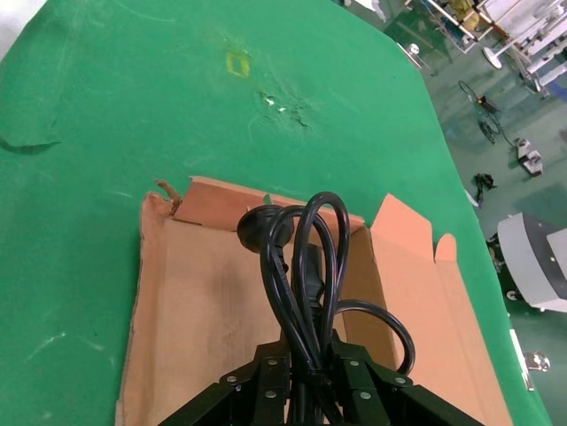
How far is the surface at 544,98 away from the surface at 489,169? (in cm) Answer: About 336.2 centimeters apart.
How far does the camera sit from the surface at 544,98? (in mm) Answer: Approximately 5077 millimeters.
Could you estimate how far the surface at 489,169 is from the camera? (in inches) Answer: Close to 112.6 inches.
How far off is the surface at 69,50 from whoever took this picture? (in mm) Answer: Around 290 millimeters.
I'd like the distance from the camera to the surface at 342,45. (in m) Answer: It's 0.614 meters away.
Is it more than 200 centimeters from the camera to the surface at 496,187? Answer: yes
